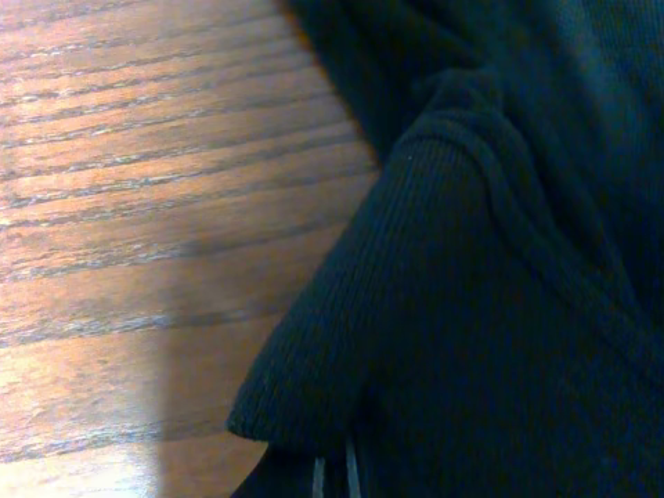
pixel (372, 134) observed depth ... 11.2 cm
pixel (251, 186) depth estimate ... 10.8 cm
depth to pixel (516, 374) ... 10.9 cm
viewer distance to pixel (637, 318) ... 11.3 cm
